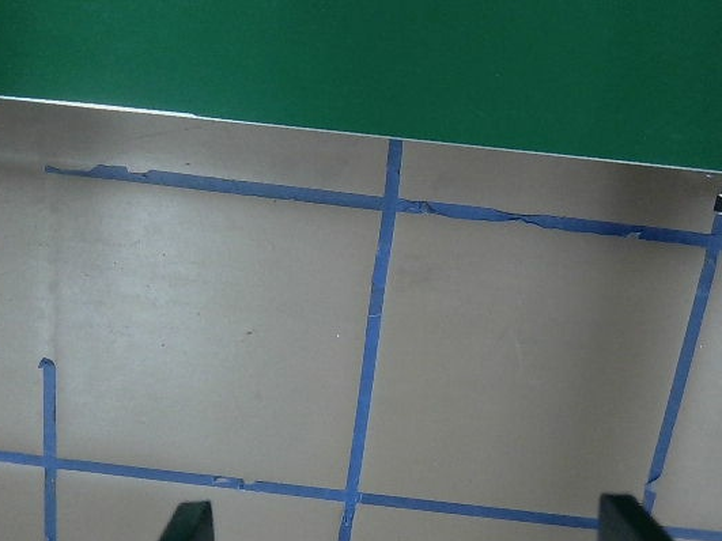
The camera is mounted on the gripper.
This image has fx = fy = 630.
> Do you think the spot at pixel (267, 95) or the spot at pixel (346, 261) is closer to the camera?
spot at pixel (267, 95)
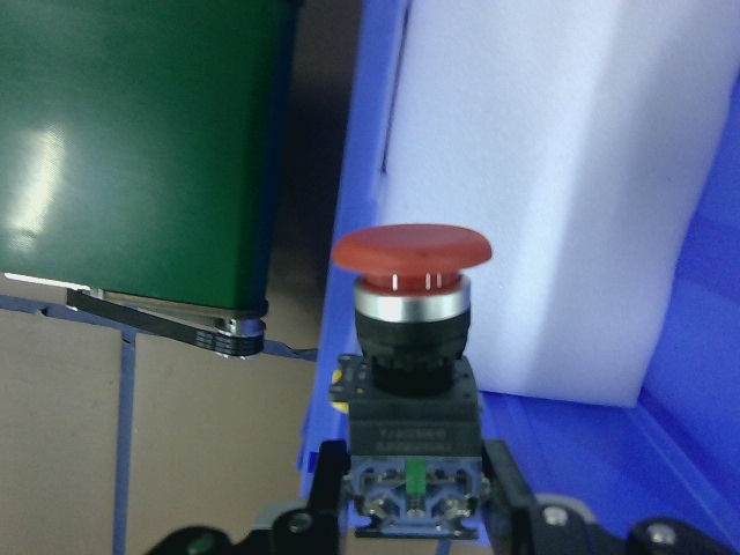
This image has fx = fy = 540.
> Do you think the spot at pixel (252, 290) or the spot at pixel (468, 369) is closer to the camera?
spot at pixel (468, 369)
